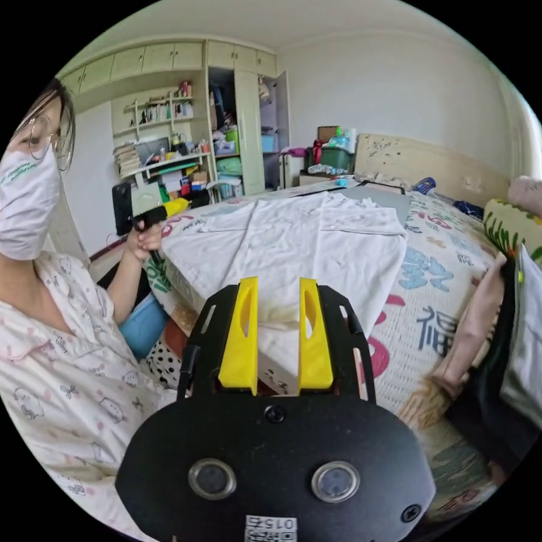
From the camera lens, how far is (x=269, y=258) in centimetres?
36.7

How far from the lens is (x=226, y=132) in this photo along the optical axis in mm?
2601

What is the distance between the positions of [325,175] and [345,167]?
20.71 inches

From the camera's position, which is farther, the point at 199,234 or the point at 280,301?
the point at 199,234

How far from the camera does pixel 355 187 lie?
145.9 centimetres

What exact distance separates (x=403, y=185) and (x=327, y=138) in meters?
1.702

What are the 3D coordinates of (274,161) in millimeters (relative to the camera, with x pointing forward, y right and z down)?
(3577, 53, -2585)

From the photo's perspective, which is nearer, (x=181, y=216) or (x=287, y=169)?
(x=181, y=216)

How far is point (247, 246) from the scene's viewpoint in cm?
42.1

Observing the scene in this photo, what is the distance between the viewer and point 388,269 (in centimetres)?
30.2

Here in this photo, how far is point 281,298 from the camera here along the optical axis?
27.1 centimetres

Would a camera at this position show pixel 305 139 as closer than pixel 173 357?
No

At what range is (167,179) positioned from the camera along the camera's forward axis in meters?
2.450

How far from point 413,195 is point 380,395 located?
212.1 cm

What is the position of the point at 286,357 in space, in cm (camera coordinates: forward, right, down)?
(19.2, 1.9, 10.6)

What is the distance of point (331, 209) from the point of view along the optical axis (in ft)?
2.129

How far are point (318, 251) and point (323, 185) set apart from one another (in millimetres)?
1431

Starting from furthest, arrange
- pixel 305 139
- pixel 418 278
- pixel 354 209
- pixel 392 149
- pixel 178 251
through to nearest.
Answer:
pixel 305 139 → pixel 392 149 → pixel 354 209 → pixel 178 251 → pixel 418 278

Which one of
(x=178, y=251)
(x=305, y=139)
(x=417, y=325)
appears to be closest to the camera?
(x=417, y=325)

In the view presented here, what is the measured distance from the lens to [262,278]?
317 mm

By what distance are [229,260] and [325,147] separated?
111.86 inches

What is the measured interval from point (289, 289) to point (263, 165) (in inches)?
148.34

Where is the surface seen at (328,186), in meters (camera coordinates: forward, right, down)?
(1.403, 0.511, -0.773)
